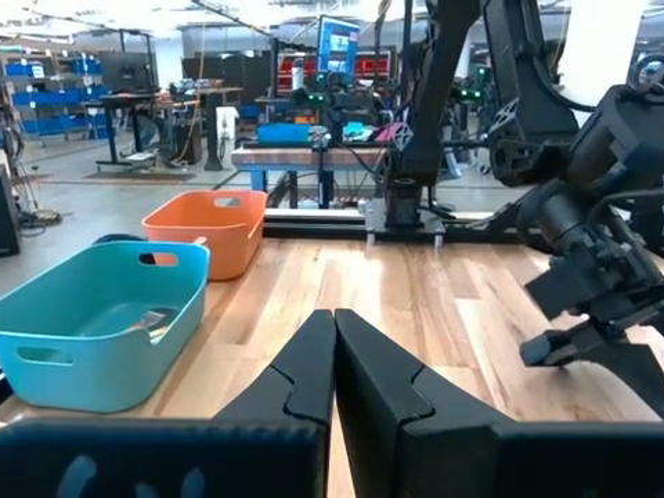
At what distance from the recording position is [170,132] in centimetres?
535.0

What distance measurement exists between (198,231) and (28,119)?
5.847m

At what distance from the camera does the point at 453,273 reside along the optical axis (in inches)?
24.63

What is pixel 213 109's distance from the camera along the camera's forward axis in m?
5.108

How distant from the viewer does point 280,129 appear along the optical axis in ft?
6.311

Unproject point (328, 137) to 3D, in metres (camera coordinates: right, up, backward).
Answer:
(-0.019, 0.452, -1.831)

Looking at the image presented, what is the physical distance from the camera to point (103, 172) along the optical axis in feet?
17.651

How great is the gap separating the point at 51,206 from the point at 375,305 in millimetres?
4485

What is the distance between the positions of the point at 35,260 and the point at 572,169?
3.364 metres

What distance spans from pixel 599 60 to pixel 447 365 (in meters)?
5.604

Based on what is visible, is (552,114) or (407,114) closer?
(552,114)

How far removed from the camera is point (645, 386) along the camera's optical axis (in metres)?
0.347

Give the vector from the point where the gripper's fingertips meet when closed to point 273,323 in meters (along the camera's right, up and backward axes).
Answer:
(-0.067, -0.062, -0.381)

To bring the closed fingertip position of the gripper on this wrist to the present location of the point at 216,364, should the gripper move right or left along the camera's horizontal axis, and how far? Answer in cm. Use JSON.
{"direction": "left", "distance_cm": 11.1}

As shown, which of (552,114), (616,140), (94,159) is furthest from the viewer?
(94,159)

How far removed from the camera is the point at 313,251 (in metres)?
0.704

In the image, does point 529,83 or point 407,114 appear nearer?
point 529,83

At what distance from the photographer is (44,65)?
4.698 meters

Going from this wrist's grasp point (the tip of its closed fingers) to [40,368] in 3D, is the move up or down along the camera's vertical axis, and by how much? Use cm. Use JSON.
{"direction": "down", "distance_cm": 7.0}

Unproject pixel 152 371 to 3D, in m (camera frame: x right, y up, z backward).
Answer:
(-0.147, -0.101, -0.356)

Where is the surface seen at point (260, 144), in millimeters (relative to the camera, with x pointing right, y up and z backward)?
(-307, 444, -1893)

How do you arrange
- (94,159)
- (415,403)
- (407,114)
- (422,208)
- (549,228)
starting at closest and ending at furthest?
(415,403)
(549,228)
(407,114)
(422,208)
(94,159)

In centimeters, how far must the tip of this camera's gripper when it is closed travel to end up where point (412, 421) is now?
5.2

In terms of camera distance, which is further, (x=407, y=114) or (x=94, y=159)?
(x=94, y=159)

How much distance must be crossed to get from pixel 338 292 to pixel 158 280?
0.713ft

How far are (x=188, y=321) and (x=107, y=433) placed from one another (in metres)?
0.423

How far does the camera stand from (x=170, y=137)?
17.674 feet
